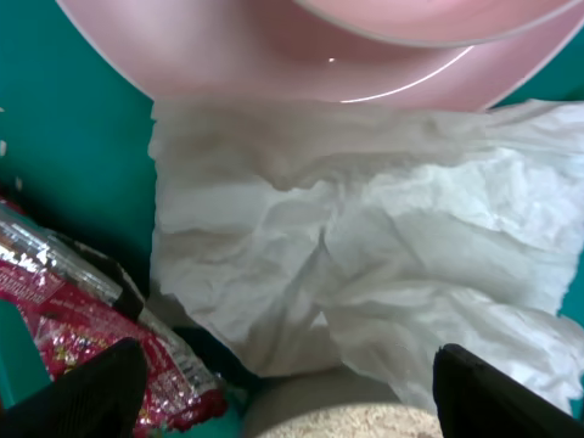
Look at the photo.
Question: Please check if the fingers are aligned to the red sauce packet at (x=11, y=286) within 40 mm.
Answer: No.

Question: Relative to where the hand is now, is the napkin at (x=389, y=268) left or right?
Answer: Right.

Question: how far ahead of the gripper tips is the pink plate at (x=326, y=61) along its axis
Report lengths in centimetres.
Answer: Approximately 7.6 cm.

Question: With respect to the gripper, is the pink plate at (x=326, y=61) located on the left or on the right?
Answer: Right.

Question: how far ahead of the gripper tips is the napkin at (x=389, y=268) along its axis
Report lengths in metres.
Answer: Approximately 0.044 m.

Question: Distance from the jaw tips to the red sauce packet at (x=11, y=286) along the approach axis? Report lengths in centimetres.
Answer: Approximately 3.9 cm.

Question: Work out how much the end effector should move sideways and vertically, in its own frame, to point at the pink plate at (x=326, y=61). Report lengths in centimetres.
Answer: 1.3 cm right and 6.2 cm up.

